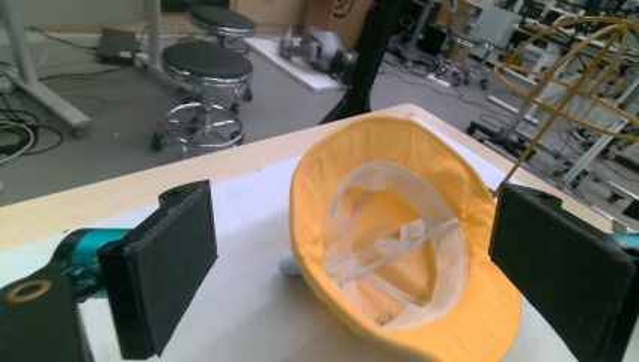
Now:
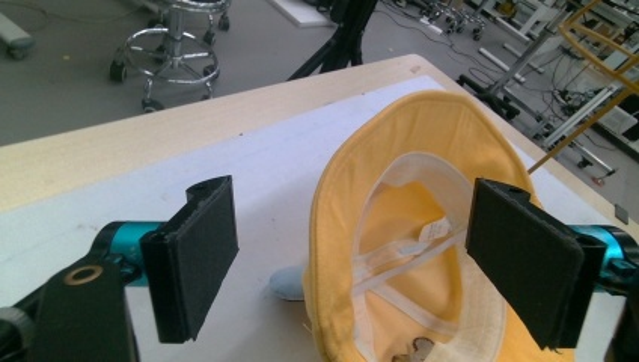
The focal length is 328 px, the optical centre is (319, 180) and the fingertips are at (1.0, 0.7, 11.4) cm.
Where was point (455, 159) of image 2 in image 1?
[416, 168]
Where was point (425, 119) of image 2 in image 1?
[379, 135]
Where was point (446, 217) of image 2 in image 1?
[422, 219]
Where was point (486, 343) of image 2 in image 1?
[447, 302]
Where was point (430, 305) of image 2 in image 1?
[412, 289]
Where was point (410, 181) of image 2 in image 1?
[383, 188]
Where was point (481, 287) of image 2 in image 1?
[450, 269]
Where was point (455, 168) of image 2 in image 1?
[417, 175]
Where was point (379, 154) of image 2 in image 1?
[342, 156]
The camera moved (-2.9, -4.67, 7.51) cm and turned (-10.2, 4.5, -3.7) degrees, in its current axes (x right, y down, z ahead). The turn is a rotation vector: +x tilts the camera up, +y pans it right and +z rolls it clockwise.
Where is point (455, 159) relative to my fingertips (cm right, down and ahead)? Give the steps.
In image 1: (416, 168)
Lens distortion: small
Corrected for the turn = (416, 168) rotated by (10.2, -4.5, 3.7) degrees = (393, 115)
Shift in x = 393 - 455 = -62 px
Pixels from centre = 393 - 319 = 74 px
Depth = (focal length * move right - pixels from centre * move ahead) / shift = (328 * (-2.9) - 74 * 7.51) / (-62) = (-951.2 - 555.74) / (-62) = -1506.94 / (-62) = 24.3 cm
Right of the camera = (x - centre x) * depth / focal length = (455 - 319) * 24.3 / 328 = 10.1 cm
Down from the camera = (y - centre y) * depth / focal length = (159 - 180) * 24.3 / 328 = -1.6 cm
From the fingertips = (right, down, depth) - fingertips = (10.1, -1.6, 24.3) - (1.0, 0.7, 11.4) = (9.1, -2.3, 12.9) cm
Between the fingers? no
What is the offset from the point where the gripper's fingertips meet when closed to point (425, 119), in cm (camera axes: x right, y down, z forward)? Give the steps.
In image 1: (379, 135)
Lens distortion: small
Corrected for the turn = (379, 135) rotated by (10.2, -4.5, 3.7) degrees = (359, 78)
Shift in x = 359 - 425 = -66 px
Pixels from centre = 359 - 319 = 40 px
Depth = (focal length * move right - pixels from centre * move ahead) / shift = (328 * (-2.9) - 40 * 7.51) / (-66) = (-951.2 - 300.4) / (-66) = -1251.6 / (-66) = 19.0 cm
Right of the camera = (x - centre x) * depth / focal length = (425 - 319) * 19.0 / 328 = 6.1 cm
Down from the camera = (y - centre y) * depth / focal length = (119 - 180) * 19.0 / 328 = -3.5 cm
From the fingertips = (right, down, depth) - fingertips = (6.1, -3.5, 19.0) - (1.0, 0.7, 11.4) = (5.1, -4.2, 7.6) cm
Between the fingers? no
